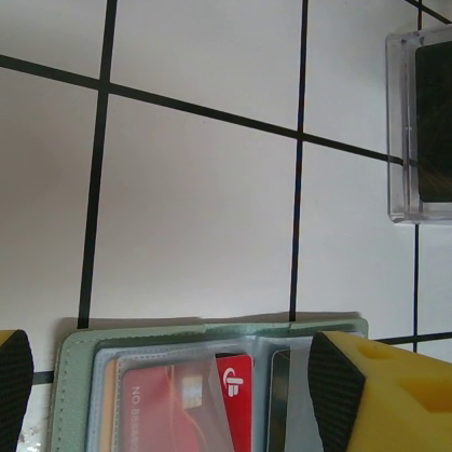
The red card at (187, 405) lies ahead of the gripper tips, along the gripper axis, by 0.035 meters.
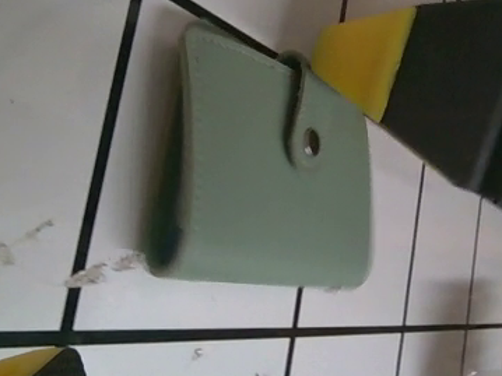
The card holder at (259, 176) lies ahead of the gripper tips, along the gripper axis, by 0.091 meters.
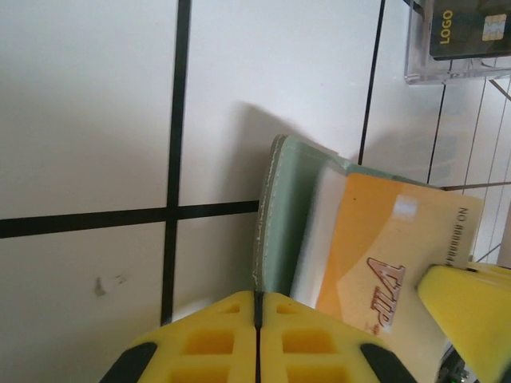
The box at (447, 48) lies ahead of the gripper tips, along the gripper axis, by 0.109 meters.
